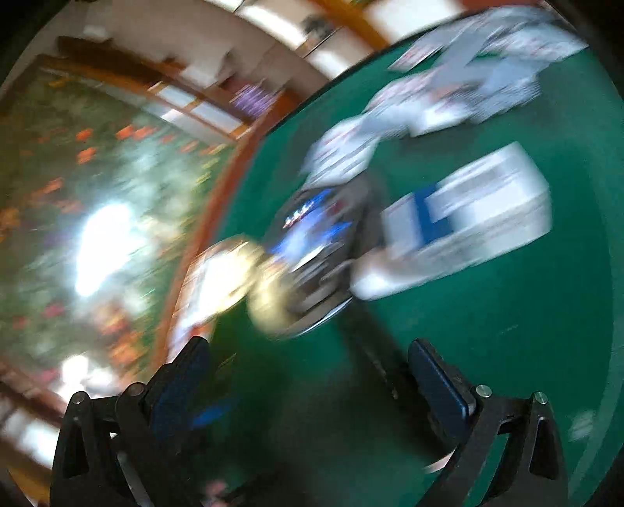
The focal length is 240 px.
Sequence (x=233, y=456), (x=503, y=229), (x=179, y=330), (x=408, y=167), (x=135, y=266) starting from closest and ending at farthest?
(x=503, y=229) → (x=408, y=167) → (x=233, y=456) → (x=179, y=330) → (x=135, y=266)

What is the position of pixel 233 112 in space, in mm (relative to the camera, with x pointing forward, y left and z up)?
(1292, 498, 1048)

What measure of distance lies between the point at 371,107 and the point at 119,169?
4.384 ft

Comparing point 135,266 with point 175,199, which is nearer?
point 135,266

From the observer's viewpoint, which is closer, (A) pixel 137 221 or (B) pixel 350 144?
(B) pixel 350 144

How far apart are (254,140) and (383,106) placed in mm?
1303

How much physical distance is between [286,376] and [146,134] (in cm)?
150.3

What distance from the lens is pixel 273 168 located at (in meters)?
0.45

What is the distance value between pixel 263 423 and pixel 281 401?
0.120ft

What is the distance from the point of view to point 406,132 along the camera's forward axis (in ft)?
0.60

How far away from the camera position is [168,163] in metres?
1.11

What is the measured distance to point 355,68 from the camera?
348 mm

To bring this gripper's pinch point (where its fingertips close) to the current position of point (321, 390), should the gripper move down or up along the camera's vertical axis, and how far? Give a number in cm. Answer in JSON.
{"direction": "down", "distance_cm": 4.9}

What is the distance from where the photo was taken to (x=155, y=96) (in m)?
0.92

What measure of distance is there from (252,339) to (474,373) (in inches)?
8.77

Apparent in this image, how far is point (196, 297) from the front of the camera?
0.34 metres

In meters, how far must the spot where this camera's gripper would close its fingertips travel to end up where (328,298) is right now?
0.06

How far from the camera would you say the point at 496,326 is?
3.38 inches

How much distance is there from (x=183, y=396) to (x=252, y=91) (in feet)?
5.30

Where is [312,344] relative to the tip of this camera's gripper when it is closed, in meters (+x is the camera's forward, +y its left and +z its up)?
(0.051, -0.002, -0.022)

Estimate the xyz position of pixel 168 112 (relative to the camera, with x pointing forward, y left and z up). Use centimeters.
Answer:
(103.7, 85.0, 95.6)

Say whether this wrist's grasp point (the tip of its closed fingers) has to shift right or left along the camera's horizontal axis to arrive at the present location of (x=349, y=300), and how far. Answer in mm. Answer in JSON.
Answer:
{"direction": "right", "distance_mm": 28}

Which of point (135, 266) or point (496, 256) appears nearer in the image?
point (496, 256)

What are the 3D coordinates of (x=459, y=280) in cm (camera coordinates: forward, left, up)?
(11.1, -8.1, -0.6)

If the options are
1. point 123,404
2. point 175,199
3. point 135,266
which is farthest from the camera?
point 175,199

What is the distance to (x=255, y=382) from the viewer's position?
221 mm

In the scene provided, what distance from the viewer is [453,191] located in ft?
0.31
